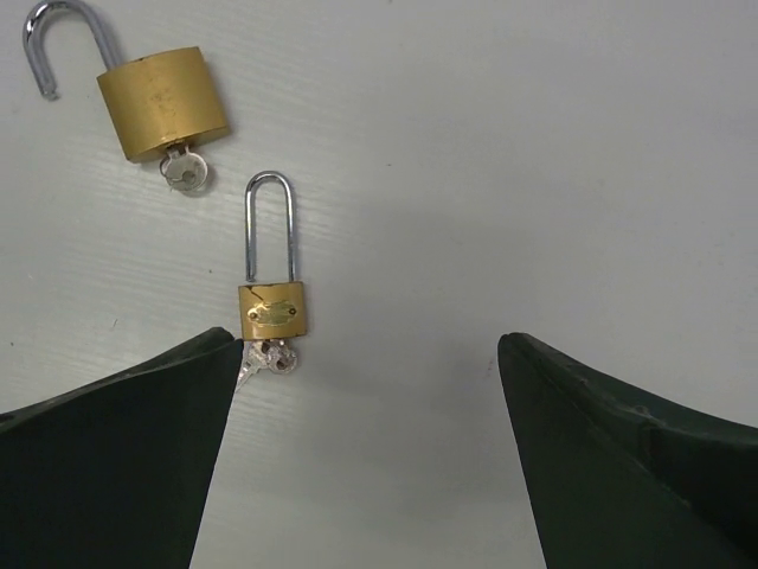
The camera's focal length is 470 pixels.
The brass padlock at pixel <272, 308> has a depth from the camera of twenty-two centimetres.
Looking through the camera, the shackle at pixel <36, 17> is about twenty-one centimetres away.
The horizontal offset in the image from the tool tip to the brass padlock at pixel <272, 308> is five centimetres to the left.
